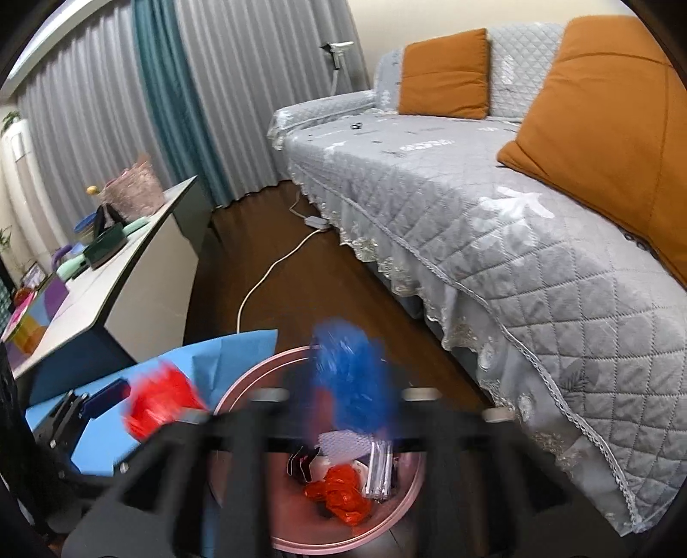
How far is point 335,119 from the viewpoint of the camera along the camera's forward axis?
1392 mm

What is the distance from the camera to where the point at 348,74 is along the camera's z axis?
1.539m

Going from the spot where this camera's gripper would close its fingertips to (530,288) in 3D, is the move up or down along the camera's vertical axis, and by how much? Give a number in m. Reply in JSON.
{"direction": "up", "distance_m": 0.030}

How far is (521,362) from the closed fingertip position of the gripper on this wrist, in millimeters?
250

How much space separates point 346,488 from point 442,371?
1.097 feet

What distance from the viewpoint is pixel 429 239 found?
0.373 meters

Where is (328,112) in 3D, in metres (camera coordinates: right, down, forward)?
(-0.090, -1.024, 1.360)

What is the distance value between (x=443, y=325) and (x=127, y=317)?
54.9cm

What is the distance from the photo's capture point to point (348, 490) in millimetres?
297

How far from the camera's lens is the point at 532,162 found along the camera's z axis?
242 millimetres

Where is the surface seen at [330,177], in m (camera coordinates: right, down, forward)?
(-0.038, -0.302, 0.718)

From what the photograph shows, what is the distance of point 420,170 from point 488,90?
2.503 ft

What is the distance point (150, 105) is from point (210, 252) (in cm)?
136.4

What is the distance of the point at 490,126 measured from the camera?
583 millimetres

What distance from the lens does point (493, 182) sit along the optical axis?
267mm

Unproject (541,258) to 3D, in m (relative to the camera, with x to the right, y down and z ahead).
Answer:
(0.183, -0.021, 0.194)

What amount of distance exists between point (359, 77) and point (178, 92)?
1.419 meters

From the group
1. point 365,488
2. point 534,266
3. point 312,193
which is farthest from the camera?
point 312,193

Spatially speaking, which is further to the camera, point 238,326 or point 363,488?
point 238,326

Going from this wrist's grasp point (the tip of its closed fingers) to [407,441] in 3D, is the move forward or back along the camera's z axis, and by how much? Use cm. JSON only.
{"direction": "back", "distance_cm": 5.9}

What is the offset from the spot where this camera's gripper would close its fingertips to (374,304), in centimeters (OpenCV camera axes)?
(8.8, 2.7, 62.1)

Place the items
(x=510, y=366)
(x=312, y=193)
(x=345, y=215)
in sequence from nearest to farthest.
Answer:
(x=510, y=366), (x=345, y=215), (x=312, y=193)

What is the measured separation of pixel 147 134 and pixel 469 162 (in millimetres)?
2179

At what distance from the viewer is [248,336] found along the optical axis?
0.409m

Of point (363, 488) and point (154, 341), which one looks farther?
point (154, 341)

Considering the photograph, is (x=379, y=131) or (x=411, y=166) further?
(x=379, y=131)

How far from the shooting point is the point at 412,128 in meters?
0.665
